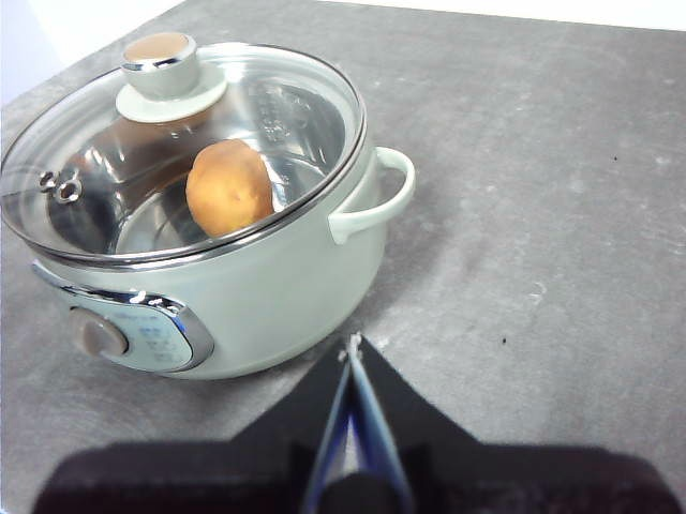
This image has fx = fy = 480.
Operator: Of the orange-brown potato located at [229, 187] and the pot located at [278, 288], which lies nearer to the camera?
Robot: The pot is the nearer one.
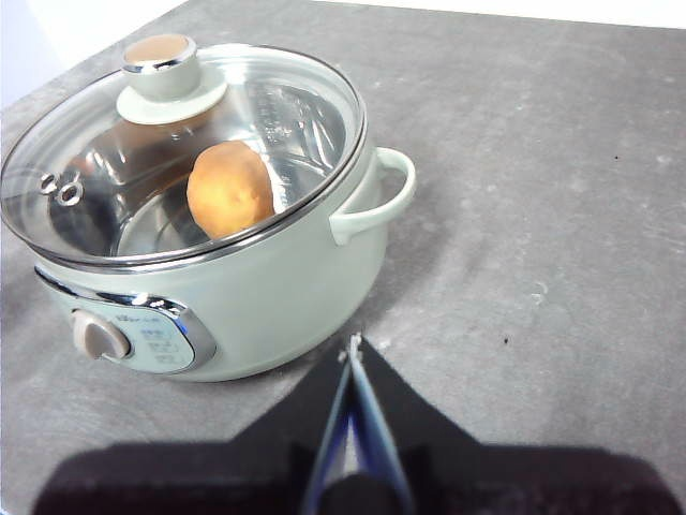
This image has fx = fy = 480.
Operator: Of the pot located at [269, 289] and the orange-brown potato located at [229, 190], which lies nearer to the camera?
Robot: The pot is the nearer one.
